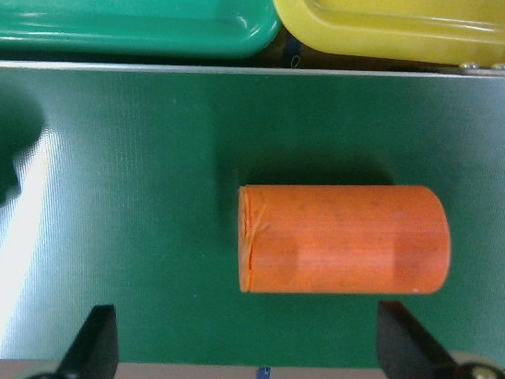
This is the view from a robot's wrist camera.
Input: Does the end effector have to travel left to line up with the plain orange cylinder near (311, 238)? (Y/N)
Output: N
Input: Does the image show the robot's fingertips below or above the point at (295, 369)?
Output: above
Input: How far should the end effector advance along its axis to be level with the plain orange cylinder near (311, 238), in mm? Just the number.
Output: 13
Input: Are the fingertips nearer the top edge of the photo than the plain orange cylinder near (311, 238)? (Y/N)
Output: N
